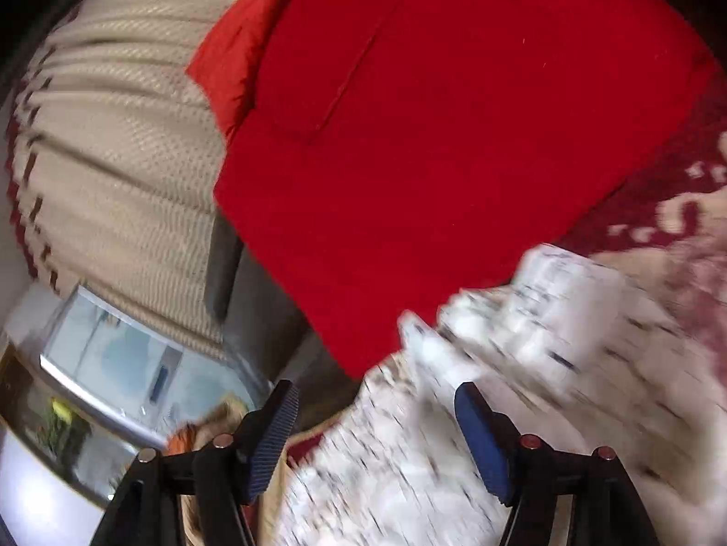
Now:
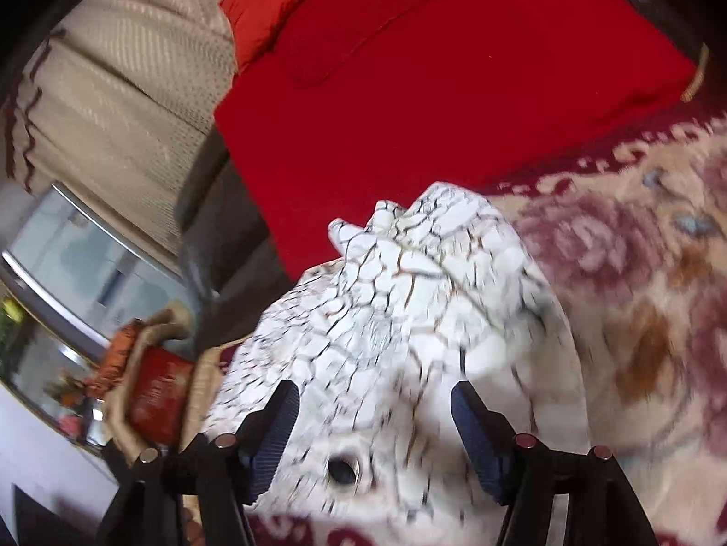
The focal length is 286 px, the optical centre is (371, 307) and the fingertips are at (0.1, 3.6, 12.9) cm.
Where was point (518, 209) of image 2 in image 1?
[660, 275]
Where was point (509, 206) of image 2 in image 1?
[645, 272]
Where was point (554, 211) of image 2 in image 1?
[704, 269]
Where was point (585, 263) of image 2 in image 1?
out of view
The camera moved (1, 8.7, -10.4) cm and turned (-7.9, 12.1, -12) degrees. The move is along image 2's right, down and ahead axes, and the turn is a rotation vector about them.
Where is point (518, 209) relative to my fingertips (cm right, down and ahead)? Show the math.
Same point in image 1: (660, 275)
Lens distortion: too large to triangulate
Estimated depth ≈ 26.8 cm
Right of the camera ≈ 16.0 cm
Down from the camera ≈ -10.6 cm
From the fingertips = (right, down, depth) − fingertips = (16.0, -10.6, 26.8) − (0.1, 3.6, 12.9) = (15.9, -14.2, 13.9) cm
If I closed now, would that point be between the fingertips? no
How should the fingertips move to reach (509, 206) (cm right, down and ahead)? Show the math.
Same point in image 1: (645, 272)
Lens distortion: too large to triangulate
Estimated depth ≈ 28.2 cm
Right of the camera ≈ 15.6 cm
Down from the camera ≈ -11.4 cm
From the fingertips = (right, down, depth) − fingertips = (15.6, -11.4, 28.2) − (0.1, 3.6, 12.9) = (15.5, -15.0, 15.3) cm
If I closed now, would that point be between the fingertips? no
